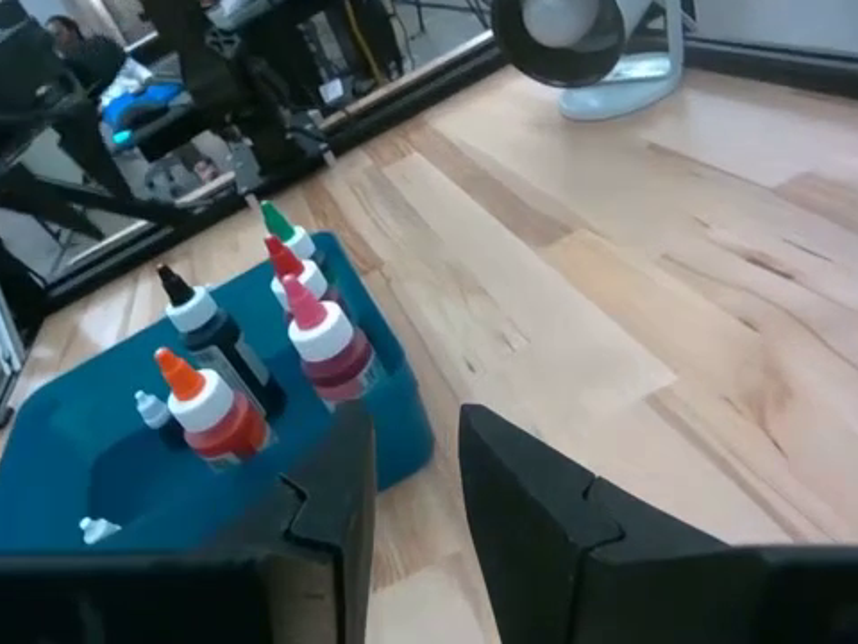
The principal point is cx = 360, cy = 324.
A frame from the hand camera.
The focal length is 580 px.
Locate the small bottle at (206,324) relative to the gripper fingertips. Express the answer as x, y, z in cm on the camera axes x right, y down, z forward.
(-10.1, -2.0, 22.9)
